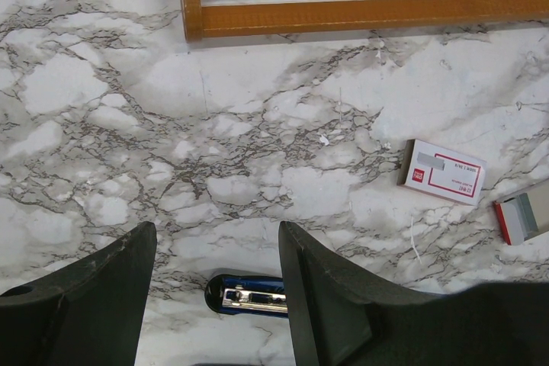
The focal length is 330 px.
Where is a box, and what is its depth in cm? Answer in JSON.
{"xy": [444, 173], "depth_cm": 26.8}
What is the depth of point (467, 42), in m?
0.282
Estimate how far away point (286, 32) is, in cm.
24.0
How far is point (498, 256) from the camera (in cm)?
28.7
